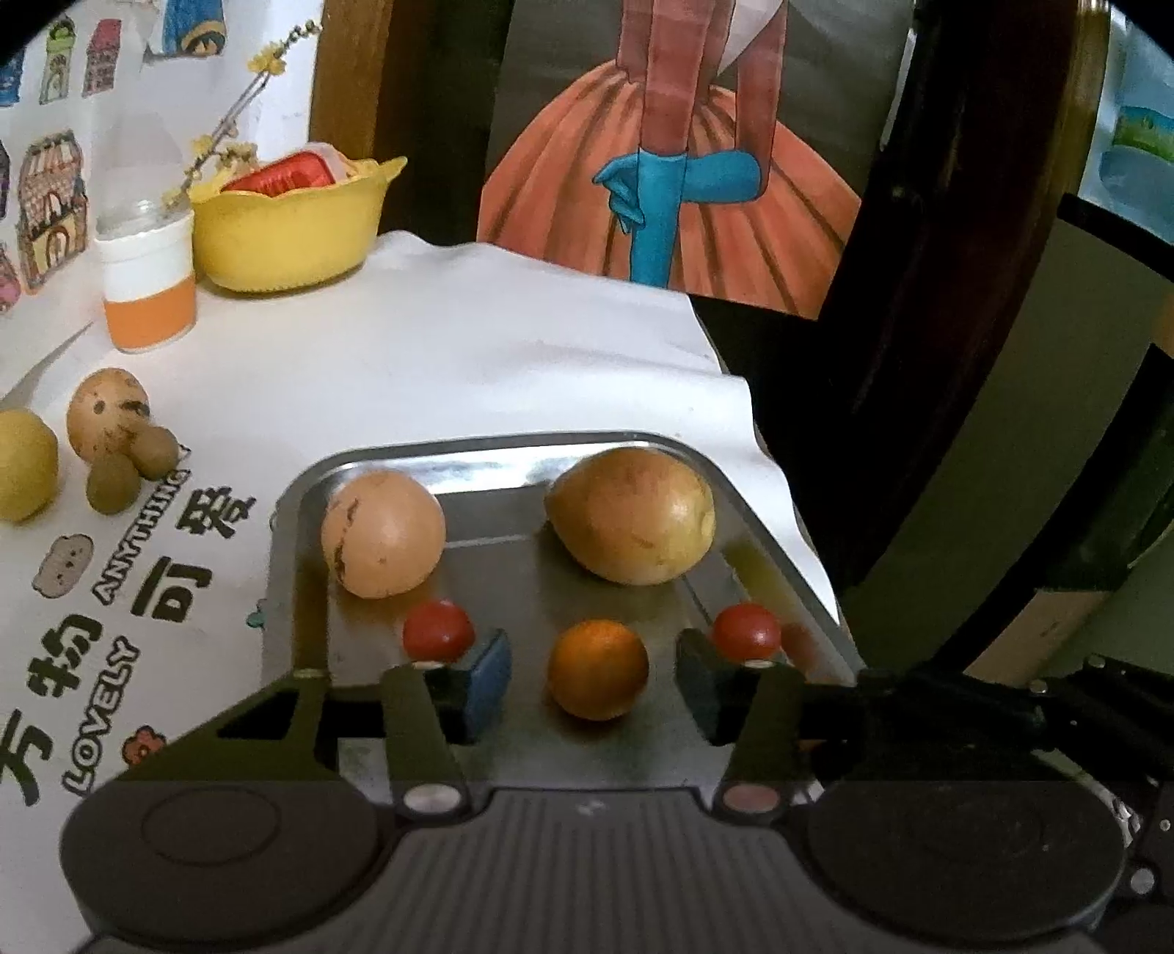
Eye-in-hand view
1. Rotate the picture so its left edge becomes the top. Is the yellowish pear-looking fruit at 630,514 now below or above the peach-coloured fruit at 384,533?
(A) above (B) below
(B)
2. Towing the small jar at 147,293 and the small orange at 598,669 away from the lens together, is the small jar at 147,293 the trailing one?
(A) no (B) yes
(A)
3. Trimming the image upward from its lower edge, which of the peach-coloured fruit at 384,533 or the small jar at 147,293 is the first to be trimmed off?
(A) the small jar (B) the peach-coloured fruit
(B)
4. Under the convention that brightness falls off with distance from the lens in a depth image, which object shows up more brightly, the small jar at 147,293 or the peach-coloured fruit at 384,533?
(A) the peach-coloured fruit (B) the small jar
(A)
5. Does the part of the yellow bowl at 285,234 lie within pixel columns 0 to width / 2?
(A) yes (B) no
(A)
6. To find the small jar at 147,293 in the image after spotting the small orange at 598,669, should I look right or left?
(A) left (B) right
(A)
